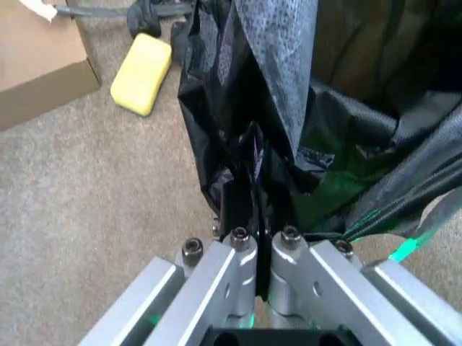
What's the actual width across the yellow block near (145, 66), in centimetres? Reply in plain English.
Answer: The real-world width of the yellow block near (145, 66) is close to 7.9 centimetres.
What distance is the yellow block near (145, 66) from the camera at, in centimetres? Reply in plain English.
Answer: The yellow block near (145, 66) is at a depth of 45.2 centimetres.
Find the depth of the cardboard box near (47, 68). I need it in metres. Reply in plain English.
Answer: Seen from the camera, the cardboard box near (47, 68) lies at a depth of 0.388 metres.
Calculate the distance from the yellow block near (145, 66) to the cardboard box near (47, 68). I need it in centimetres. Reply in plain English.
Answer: The distance separating the yellow block near (145, 66) and the cardboard box near (47, 68) is roughly 15.7 centimetres.
